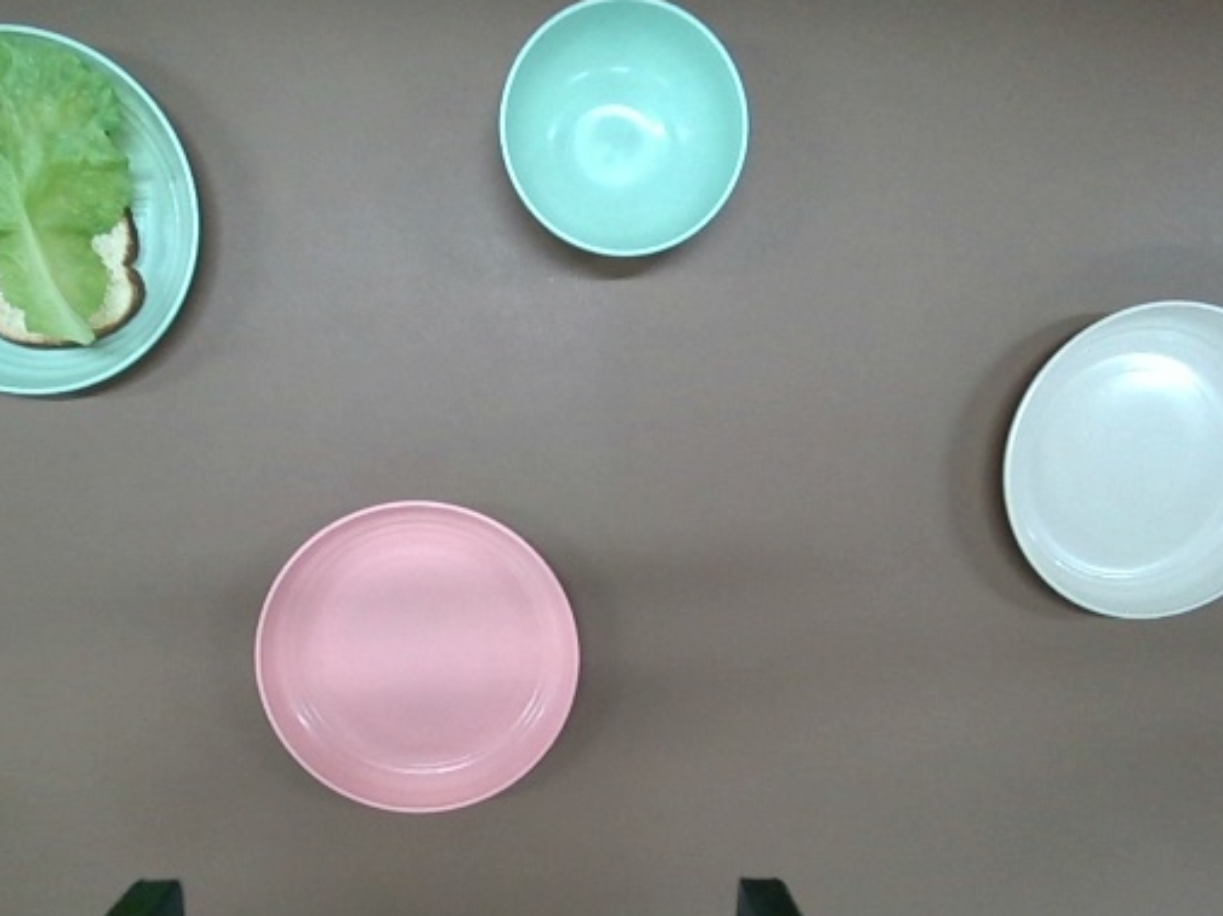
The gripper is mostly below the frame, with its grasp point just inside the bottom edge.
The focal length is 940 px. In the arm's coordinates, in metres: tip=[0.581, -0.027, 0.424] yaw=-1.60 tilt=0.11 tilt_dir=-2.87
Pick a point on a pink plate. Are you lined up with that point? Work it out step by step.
Pink plate: pixel (414, 632)
Spot straight below the gripper: (483, 522)
Error right in the picture ≈ -0.046 m
Error up in the picture ≈ -0.071 m
Picture right, in the arm's axes = (cos(yaw), sin(yaw)) = (cos(-1.60), sin(-1.60)) = (-0.029, -1.000)
Picture up, in the arm's axes = (-sin(yaw), cos(yaw)) = (1.000, -0.029)
Move = error right × picture right + error up × picture up = -0.046 × (-0.029, -1.000) + (-0.071) × (1.000, -0.029) = (-0.070, 0.048) m
Goal = tip + move = (0.581, -0.027) + (-0.070, 0.048) = (0.511, 0.021) m
Distance to move = √((-0.070)² + 0.048²) = 0.085 m
Lined up (within 0.02 m)? 0.085 ≥ 0.02, so no
